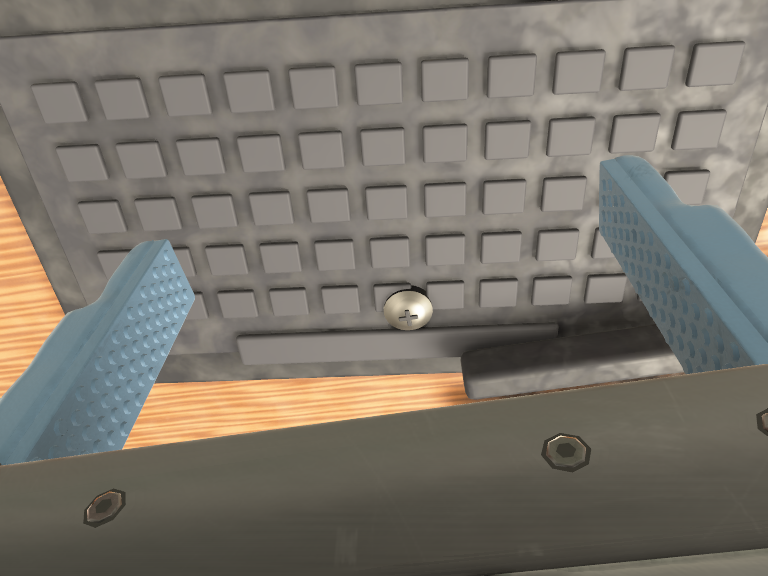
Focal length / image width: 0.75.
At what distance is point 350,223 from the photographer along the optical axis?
0.61m

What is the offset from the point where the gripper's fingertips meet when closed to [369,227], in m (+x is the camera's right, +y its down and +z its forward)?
(-0.015, -0.050, 0.462)

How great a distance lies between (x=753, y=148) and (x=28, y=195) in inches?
28.83

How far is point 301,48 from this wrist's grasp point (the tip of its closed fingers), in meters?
0.42

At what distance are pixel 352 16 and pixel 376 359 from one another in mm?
382

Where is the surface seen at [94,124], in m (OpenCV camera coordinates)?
(-0.278, -0.157, 0.555)

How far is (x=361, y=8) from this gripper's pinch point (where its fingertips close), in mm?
416

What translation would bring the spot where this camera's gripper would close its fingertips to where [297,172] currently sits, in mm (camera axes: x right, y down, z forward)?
(-86, -102, 428)

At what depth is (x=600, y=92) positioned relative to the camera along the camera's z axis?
532 mm

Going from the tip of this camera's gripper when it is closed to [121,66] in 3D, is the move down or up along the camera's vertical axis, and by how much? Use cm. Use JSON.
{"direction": "up", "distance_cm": 18.7}

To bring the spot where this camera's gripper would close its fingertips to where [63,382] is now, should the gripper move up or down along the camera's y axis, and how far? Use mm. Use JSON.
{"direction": "down", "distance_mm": 32}

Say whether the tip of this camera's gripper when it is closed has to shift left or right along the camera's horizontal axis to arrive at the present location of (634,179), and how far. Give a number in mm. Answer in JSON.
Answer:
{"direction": "right", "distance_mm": 56}

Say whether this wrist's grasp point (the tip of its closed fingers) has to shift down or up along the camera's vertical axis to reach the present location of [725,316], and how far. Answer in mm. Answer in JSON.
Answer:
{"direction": "down", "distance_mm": 19}

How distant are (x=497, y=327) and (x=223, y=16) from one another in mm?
430

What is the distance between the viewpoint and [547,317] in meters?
0.68

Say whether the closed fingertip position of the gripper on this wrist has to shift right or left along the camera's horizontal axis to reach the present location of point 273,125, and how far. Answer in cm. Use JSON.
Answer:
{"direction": "left", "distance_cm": 10.5}

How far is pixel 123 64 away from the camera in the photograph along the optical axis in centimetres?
52.4

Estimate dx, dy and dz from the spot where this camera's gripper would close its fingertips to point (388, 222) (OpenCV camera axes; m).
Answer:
(0.005, -0.055, 0.459)

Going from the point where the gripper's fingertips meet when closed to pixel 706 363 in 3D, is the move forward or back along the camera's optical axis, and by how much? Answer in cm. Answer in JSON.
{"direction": "back", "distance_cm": 5.6}

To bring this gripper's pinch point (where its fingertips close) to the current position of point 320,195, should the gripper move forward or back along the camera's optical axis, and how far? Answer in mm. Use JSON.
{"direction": "forward", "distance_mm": 433}
